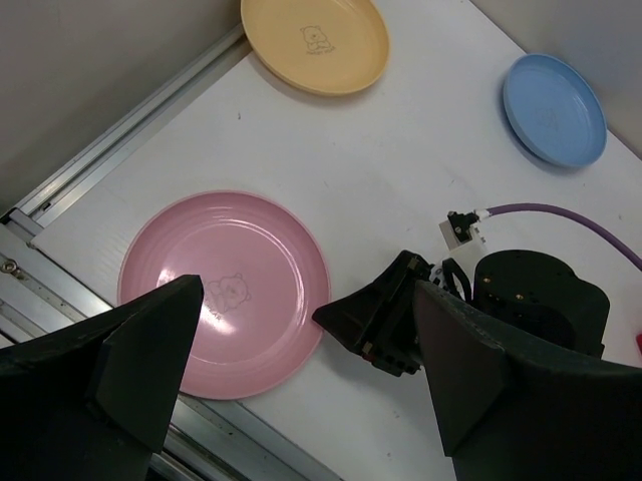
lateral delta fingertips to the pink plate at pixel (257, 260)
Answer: Left 61 mm
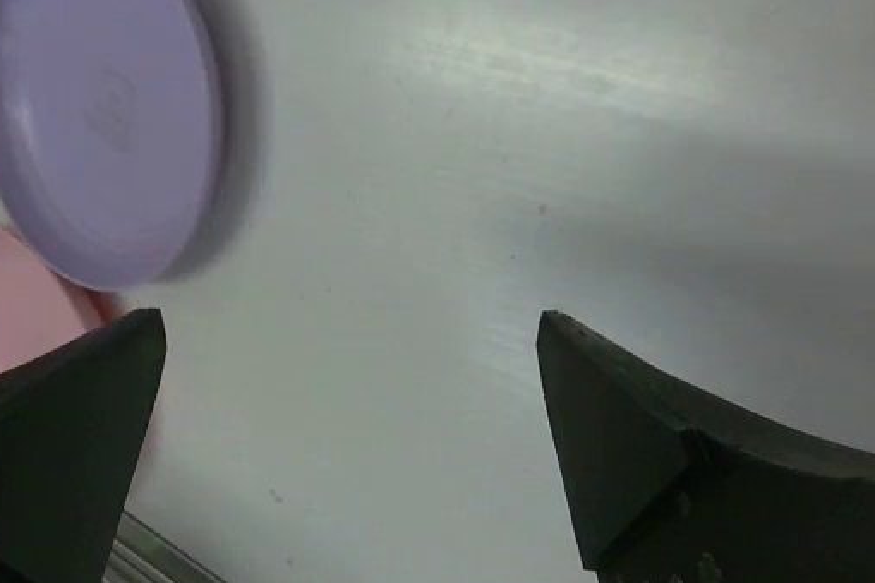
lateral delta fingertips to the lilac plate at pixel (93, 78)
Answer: Left 150 mm
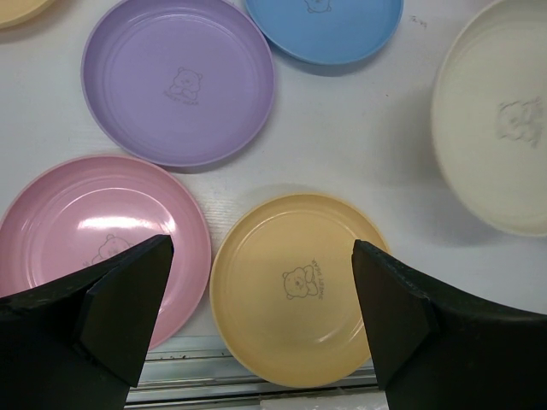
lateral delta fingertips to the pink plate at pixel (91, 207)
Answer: Left 180 mm
